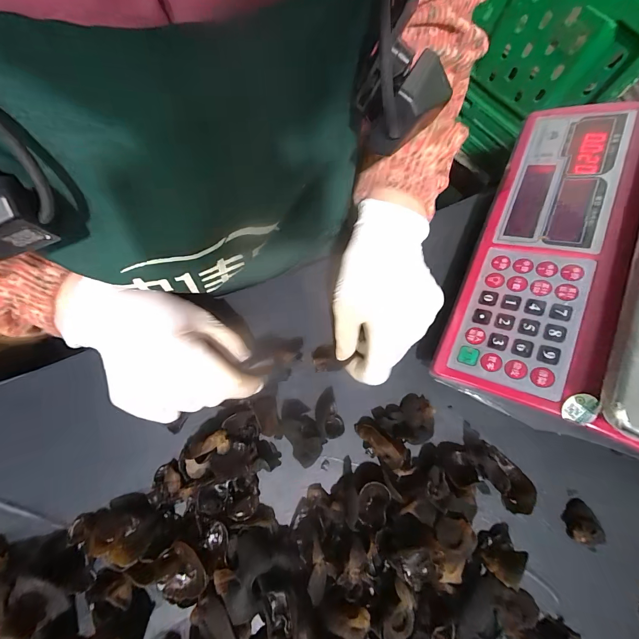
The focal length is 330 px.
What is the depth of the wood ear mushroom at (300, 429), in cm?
28.4
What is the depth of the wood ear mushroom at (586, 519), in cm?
26.5
